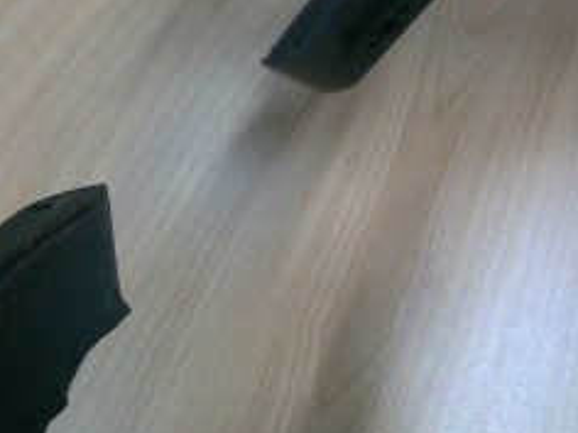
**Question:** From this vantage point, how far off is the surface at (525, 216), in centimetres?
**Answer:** Somewhere near 20.2 cm.

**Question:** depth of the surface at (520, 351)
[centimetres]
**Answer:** 18.3 cm.

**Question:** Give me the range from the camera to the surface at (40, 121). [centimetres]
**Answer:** The depth is 22.3 cm.

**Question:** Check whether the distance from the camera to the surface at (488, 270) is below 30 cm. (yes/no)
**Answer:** Yes

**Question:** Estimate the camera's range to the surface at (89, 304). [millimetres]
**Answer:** Approximately 83 mm.

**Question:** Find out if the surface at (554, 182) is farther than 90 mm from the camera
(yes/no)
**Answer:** Yes

